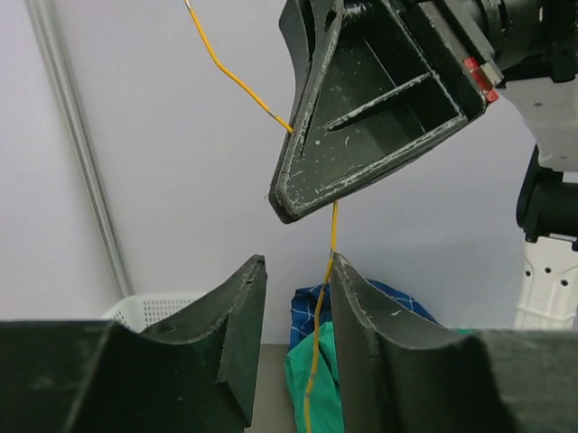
Determine the distance from the spot at (276, 44) to the spot at (114, 302). Answer in mm. Roughly is fine. -> 685 mm
The spot at (357, 274) closer than the spot at (114, 302)? -> yes
distance camera the spot at (99, 98)
Answer in mm. Roughly is fine. -> 717 mm
